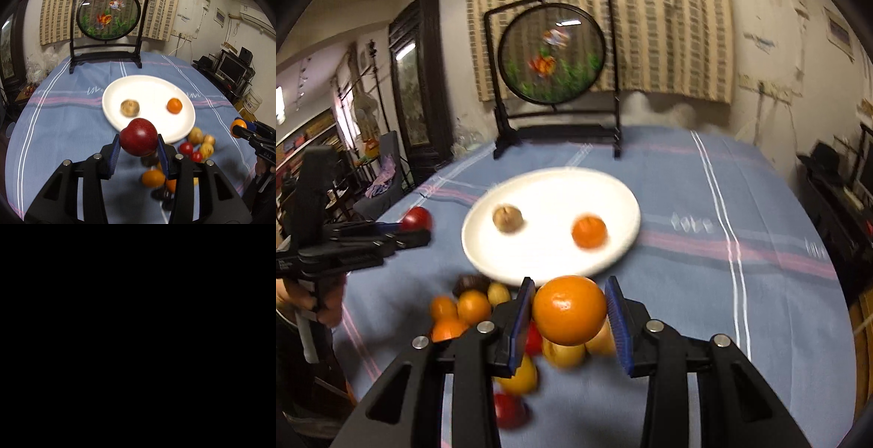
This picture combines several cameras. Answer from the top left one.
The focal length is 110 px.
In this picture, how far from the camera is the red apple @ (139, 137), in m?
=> roughly 0.10 m
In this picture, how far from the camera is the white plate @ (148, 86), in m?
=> roughly 0.36 m
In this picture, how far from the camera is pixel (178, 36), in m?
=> roughly 1.02 m
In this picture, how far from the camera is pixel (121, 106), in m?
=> roughly 0.25 m
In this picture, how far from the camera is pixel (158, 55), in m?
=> roughly 0.67 m
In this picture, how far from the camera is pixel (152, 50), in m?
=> roughly 1.11 m
